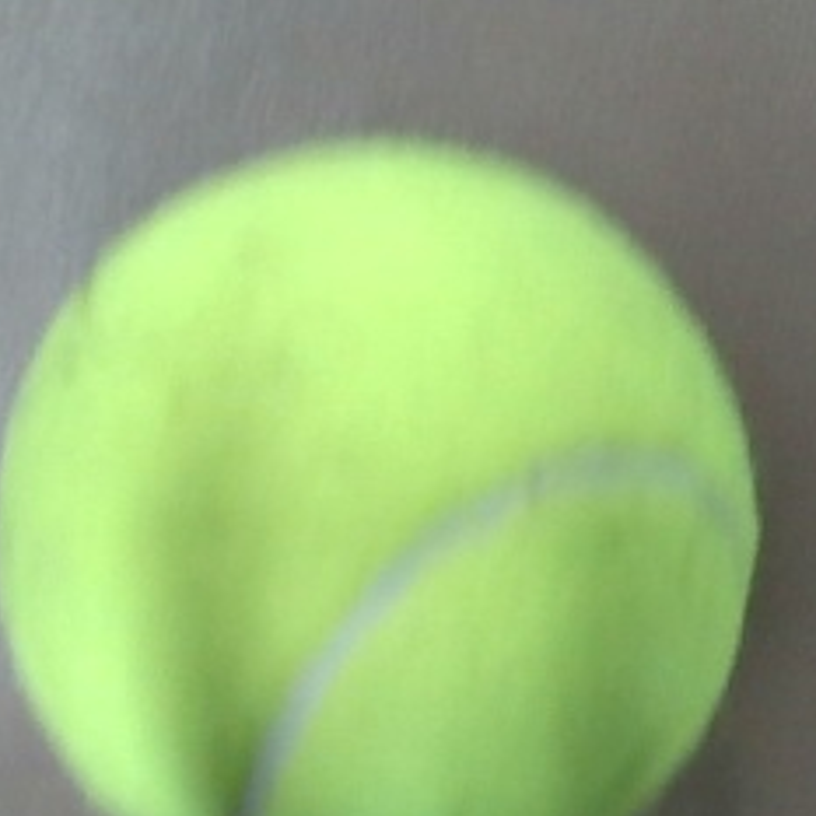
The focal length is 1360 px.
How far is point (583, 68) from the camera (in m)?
0.121
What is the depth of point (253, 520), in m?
0.112
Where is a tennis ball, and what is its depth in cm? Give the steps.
Pixel: (376, 488)
Endpoints: (9, 441), (744, 605)
Apparent size = sqrt((744 - 9)^2 + (605 - 441)^2) = 753 px
True size ≈ 6.6 cm
Distance = focal length * true size / apparent size = 1360 * 6.6 / 753 = 11.9 cm
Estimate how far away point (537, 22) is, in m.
0.121
